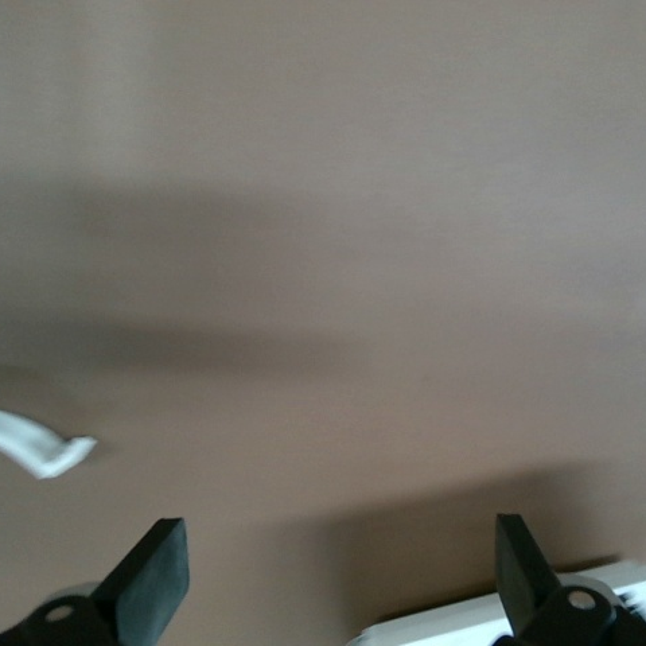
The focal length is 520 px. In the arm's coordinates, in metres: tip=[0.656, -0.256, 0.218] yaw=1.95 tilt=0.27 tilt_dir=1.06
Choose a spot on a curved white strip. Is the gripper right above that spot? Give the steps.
Curved white strip: at (15, 439)
Going straight down, the gripper lands at: (309, 327)
Offset right in the image ≈ -0.200 m
Offset up in the image ≈ -0.060 m
Image right, in the arm's axes = (cos(yaw), sin(yaw)) = (cos(1.95), sin(1.95)) = (-0.370, 0.929)
Image up, in the arm's axes = (-sin(yaw), cos(yaw)) = (-0.929, -0.370)
Move = offset right × image right + offset up × image up = -0.200 × (-0.370, 0.929) + (-0.060) × (-0.929, -0.370) = (0.130, -0.164) m
Goal = tip + move = (0.656, -0.256) + (0.130, -0.164) = (0.786, -0.420) m
Distance to move = √(0.130² + (-0.164)²) = 0.209 m
Lined up (within 0.02 m)? 0.209 ≥ 0.02, so no
